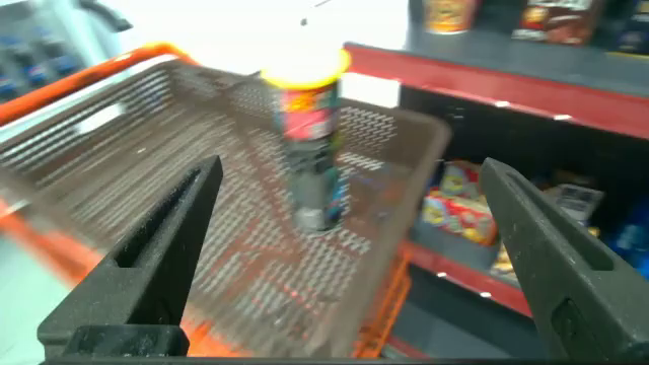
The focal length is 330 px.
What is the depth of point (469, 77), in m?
0.43
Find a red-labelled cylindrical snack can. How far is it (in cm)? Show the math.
Pixel: (456, 15)
Edge pixels: (426, 17), (473, 17)
Size in the image = 473 − 426 = 47 px
True size ≈ 6.9 cm
Distance from the camera = focal length × true size ÷ size in the image = 330 × 6.9 ÷ 47 = 48.4 cm
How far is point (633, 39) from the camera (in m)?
0.42
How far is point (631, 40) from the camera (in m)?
0.42
